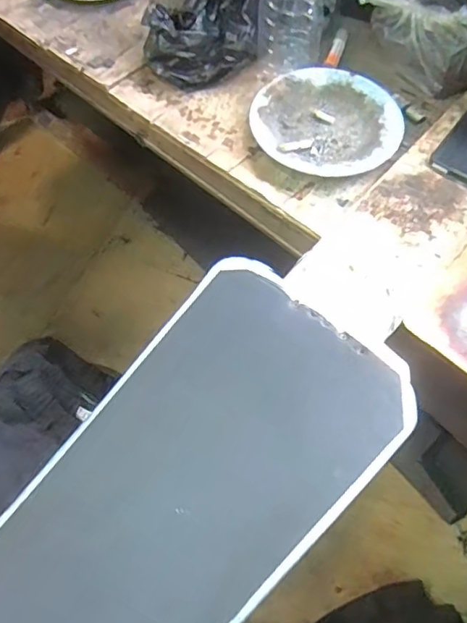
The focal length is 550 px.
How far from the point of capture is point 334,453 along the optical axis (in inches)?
19.69

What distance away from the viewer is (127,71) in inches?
30.48

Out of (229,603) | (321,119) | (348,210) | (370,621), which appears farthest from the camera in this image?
(370,621)

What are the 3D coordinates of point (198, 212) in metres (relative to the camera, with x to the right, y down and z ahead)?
(-0.097, -0.281, 1.546)

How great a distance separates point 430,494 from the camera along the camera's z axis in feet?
4.081

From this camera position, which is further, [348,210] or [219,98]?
[219,98]

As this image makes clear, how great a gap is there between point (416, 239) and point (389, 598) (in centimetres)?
88.3

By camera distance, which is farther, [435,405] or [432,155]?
[435,405]

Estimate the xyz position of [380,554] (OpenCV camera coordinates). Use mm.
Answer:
(328, 541, 1219)

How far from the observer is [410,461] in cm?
126.4

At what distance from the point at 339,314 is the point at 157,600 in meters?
0.312

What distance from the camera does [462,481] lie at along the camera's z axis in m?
1.245

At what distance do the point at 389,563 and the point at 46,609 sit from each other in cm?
96.6

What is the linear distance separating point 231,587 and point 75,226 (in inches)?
52.21

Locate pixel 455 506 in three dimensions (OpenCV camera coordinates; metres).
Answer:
(0.504, 0.442, 1.229)

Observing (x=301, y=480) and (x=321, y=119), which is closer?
(x=301, y=480)

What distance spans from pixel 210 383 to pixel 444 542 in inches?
37.36

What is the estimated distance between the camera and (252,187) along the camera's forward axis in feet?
2.236

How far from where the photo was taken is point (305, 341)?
21.62 inches

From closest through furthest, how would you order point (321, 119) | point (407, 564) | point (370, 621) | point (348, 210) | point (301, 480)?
1. point (301, 480)
2. point (348, 210)
3. point (321, 119)
4. point (370, 621)
5. point (407, 564)

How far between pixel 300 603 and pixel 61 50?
3.793ft

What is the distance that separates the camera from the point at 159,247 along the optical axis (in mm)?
1555

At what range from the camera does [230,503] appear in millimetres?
480
